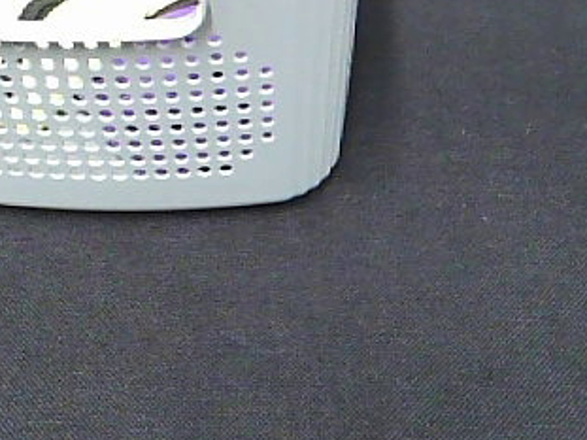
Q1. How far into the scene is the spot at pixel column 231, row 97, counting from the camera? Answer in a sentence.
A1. From where the picture was taken, the spot at pixel column 231, row 97 is about 38.3 cm away.

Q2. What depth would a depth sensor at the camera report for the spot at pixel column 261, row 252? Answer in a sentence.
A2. From the look of it, the spot at pixel column 261, row 252 is 43.4 cm from the camera.

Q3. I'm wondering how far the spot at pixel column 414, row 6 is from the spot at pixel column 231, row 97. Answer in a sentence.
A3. The spot at pixel column 231, row 97 and the spot at pixel column 414, row 6 sit about 20.0 cm from each other.

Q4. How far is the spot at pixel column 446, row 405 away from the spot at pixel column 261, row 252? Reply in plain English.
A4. Straight-line distance, the spot at pixel column 446, row 405 to the spot at pixel column 261, row 252: 10.7 cm.

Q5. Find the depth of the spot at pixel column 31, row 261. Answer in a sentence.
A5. From where the picture was taken, the spot at pixel column 31, row 261 is about 43.1 cm away.

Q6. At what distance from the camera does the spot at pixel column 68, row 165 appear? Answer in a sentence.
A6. Looking through the camera, the spot at pixel column 68, row 165 is about 41.5 cm away.

